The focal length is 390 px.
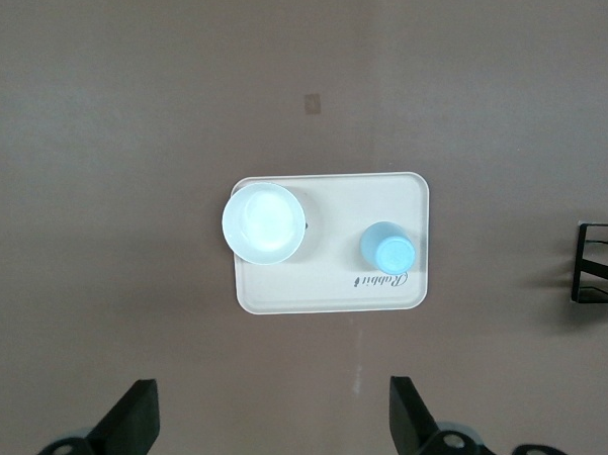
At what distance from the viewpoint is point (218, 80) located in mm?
585

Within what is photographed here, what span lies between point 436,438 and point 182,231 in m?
0.560

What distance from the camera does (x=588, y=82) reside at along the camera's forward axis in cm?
59.4

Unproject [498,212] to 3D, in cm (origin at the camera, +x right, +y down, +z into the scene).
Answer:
(30.7, -2.3, 62.0)

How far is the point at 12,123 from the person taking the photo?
0.588 metres

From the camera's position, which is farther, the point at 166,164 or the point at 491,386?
the point at 491,386

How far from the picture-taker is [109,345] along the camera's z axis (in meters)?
0.639

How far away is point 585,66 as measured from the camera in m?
0.591

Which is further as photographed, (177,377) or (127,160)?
(177,377)

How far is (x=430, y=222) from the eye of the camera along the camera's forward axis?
621 mm

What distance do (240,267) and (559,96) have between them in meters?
0.555

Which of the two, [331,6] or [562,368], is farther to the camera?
[562,368]

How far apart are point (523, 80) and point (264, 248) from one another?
0.465 m

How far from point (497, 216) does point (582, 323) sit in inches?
9.36

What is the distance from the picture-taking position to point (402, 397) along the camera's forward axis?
130 mm

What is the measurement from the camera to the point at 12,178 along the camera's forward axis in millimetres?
600

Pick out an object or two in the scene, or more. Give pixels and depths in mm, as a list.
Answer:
- white bowl [264, 223]: 596 mm
- beige tray [328, 293]: 632 mm

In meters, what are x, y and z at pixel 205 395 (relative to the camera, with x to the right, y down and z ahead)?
(-0.166, 0.286, 0.653)
